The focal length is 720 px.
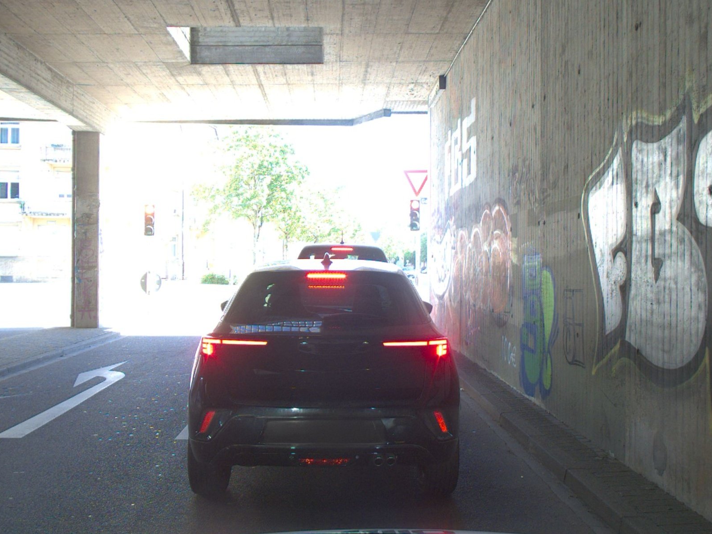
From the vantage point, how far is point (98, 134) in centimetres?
1532

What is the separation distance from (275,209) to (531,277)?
175ft

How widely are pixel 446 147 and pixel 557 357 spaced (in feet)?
23.9

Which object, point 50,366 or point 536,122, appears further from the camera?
point 50,366

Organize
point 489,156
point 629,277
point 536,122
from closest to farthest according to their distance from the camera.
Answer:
point 629,277 < point 536,122 < point 489,156

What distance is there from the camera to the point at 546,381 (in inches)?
288

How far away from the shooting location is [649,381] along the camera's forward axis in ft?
16.4

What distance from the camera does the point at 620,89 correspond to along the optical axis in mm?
5519

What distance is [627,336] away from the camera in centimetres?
538

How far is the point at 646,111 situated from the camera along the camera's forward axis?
5027mm

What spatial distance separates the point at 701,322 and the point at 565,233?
8.16 feet

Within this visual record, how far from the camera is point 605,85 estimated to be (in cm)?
577

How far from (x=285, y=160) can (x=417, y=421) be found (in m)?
51.0

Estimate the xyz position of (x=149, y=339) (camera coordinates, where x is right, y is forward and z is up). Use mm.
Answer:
(-4083, 14269, -1376)

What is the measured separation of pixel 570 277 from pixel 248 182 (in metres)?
52.8

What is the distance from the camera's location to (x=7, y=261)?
46965 mm

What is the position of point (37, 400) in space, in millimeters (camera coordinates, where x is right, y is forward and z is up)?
(-3518, 7959, -1402)

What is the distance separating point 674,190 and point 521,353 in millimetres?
3971

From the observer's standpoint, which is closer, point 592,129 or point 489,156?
point 592,129

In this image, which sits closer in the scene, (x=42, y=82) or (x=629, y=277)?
(x=629, y=277)

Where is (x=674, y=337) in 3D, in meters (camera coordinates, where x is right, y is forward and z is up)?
(2.06, 4.63, -0.43)

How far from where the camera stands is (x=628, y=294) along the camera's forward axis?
17.6 feet

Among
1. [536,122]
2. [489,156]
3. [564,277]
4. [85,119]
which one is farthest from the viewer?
[85,119]
